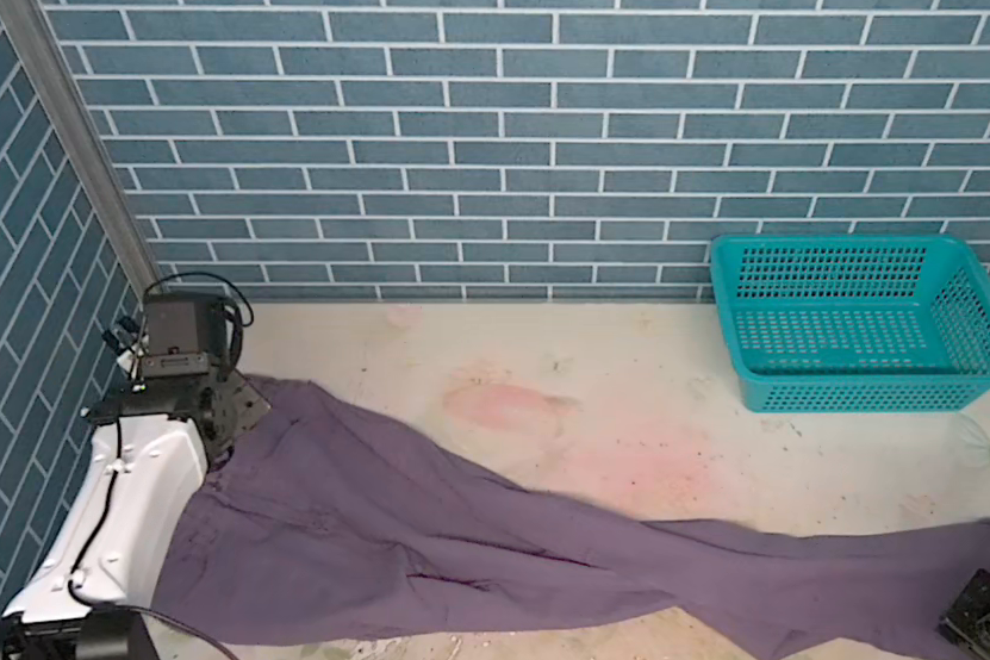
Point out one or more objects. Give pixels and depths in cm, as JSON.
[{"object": "teal plastic basket", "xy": [836, 322], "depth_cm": 121.7}]
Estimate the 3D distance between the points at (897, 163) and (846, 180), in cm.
6.3
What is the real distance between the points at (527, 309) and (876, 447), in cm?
49.8
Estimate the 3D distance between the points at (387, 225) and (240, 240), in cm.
20.8
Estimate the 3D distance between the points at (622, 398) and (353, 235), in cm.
42.0
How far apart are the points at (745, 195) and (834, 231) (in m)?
0.151
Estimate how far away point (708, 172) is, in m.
1.102
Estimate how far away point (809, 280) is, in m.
1.215
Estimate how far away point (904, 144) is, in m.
1.076
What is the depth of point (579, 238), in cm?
118.8
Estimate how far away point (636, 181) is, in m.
1.119
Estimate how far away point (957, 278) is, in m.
1.170
